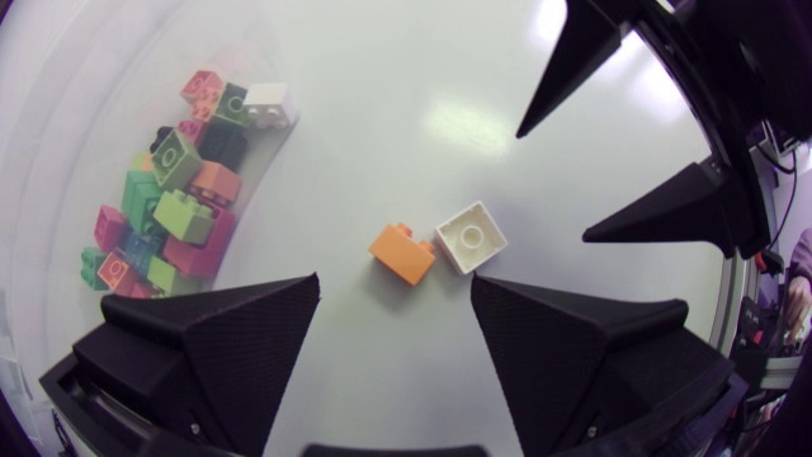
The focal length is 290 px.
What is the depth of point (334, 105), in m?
0.213
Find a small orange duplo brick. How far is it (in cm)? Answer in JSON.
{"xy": [407, 255], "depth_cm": 15.0}
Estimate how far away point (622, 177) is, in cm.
18.5
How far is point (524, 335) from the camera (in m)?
0.066
